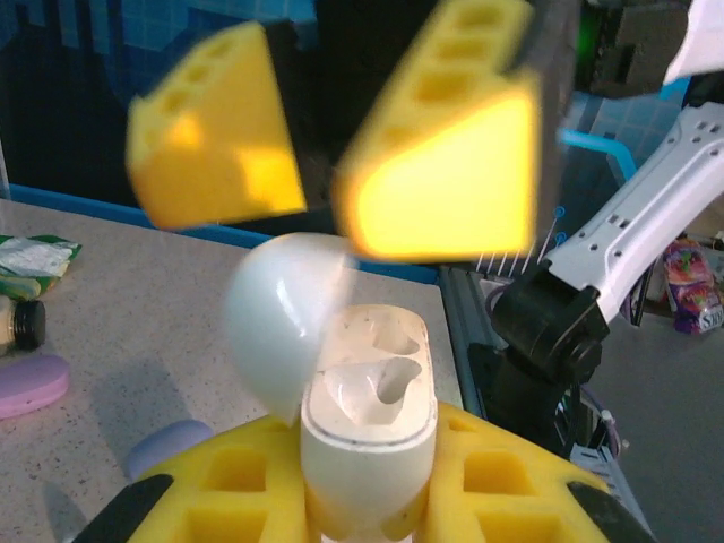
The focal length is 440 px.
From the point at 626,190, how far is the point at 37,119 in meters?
0.78

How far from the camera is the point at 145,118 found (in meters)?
0.11

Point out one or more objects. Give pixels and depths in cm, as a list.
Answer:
- white pebble-shaped plastic charging case (368, 421): 6.1 cm
- lilac pebble-shaped case (28, 385): 33.1 cm
- domed lid (277, 322): 6.3 cm

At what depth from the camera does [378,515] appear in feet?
0.20

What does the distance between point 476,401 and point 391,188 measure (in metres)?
0.42

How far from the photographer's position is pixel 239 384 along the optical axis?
407 millimetres

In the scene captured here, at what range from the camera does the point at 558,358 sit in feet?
1.15

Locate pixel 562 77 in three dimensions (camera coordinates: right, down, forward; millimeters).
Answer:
(41, -40, 90)

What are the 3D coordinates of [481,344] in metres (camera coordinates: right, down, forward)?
(0.142, 0.088, 0.525)

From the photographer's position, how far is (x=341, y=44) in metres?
0.14

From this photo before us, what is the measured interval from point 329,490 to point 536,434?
1.316 ft

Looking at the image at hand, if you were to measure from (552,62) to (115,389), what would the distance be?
1.339 ft

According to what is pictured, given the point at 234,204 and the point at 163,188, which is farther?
the point at 234,204

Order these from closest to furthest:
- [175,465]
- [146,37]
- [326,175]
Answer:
[175,465]
[326,175]
[146,37]

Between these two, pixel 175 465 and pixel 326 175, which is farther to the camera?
pixel 326 175

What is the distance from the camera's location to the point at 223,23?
0.58m

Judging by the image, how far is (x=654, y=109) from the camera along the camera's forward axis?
23.74 inches

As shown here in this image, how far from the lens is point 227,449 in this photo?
0.07m
